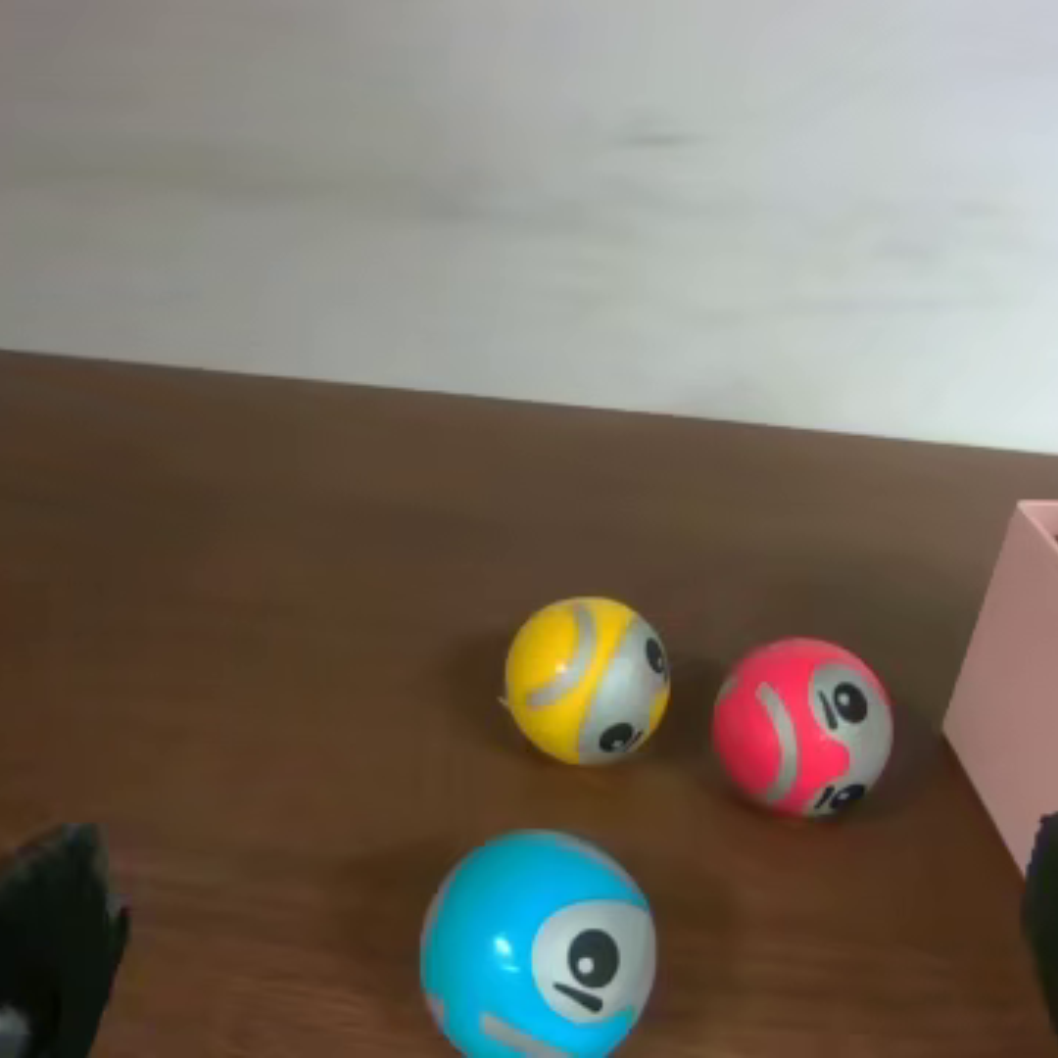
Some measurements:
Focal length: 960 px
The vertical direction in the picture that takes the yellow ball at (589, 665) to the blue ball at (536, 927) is down.
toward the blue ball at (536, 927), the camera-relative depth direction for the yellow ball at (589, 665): closer
